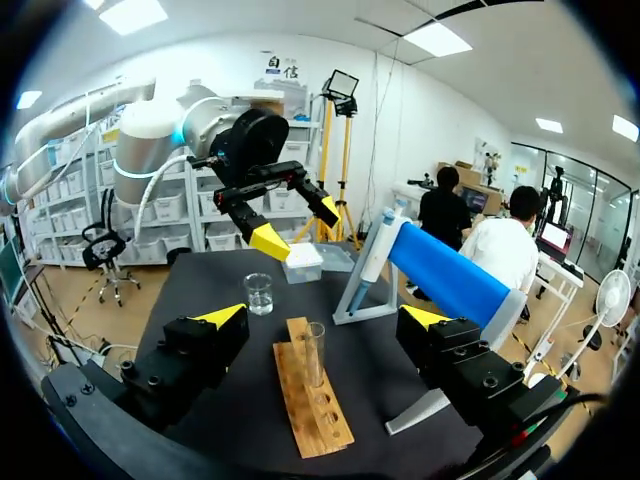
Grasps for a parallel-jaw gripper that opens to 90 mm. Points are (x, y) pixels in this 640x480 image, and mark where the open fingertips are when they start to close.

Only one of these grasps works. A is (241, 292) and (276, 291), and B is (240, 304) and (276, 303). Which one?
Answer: A

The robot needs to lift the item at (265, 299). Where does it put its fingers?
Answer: [[241, 293], [276, 289]]

